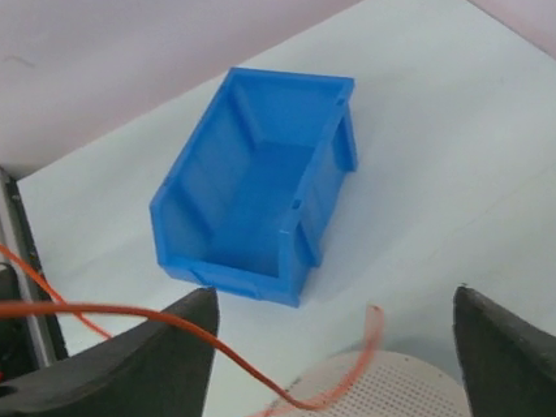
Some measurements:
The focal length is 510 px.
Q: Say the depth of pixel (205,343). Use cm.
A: 13.8 centimeters
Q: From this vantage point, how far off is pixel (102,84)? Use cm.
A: 77.5 centimeters
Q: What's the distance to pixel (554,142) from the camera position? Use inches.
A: 22.6 inches
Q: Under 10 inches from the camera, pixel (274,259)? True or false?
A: false
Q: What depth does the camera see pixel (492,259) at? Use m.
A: 0.508 meters
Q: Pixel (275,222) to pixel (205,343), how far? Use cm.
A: 46.8 centimeters
